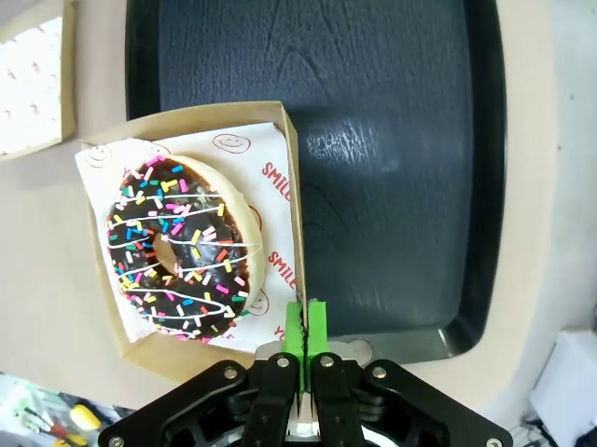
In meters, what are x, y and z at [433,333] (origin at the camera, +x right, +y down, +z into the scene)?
(0.125, 0.095, 0.289)

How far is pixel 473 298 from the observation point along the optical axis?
0.27 meters

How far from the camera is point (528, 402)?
140.7 centimetres

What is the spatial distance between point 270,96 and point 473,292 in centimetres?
23.5

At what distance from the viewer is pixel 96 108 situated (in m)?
0.25

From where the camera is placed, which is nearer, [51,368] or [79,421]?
[51,368]

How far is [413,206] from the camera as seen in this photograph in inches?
10.16

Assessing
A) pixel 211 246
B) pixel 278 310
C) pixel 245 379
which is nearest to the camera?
pixel 245 379

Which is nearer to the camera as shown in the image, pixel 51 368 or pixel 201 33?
pixel 201 33

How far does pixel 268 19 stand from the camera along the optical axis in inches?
8.68

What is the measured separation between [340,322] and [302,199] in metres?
0.11

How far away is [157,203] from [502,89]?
0.796 ft

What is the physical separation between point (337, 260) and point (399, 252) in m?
0.05

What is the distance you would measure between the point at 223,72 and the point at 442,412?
250 mm

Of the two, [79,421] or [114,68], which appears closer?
[114,68]

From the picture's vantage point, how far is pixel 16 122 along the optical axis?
251 mm

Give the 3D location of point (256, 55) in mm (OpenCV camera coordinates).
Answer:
(-32, -132, 229)

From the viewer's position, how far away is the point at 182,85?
0.24 meters

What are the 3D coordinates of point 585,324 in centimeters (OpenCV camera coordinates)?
(147.6, 47.9, 124.8)

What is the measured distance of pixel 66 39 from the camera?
0.712ft

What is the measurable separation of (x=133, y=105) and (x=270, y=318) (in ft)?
0.61

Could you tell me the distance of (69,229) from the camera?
282 millimetres

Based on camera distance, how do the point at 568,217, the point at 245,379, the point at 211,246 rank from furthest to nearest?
1. the point at 568,217
2. the point at 211,246
3. the point at 245,379
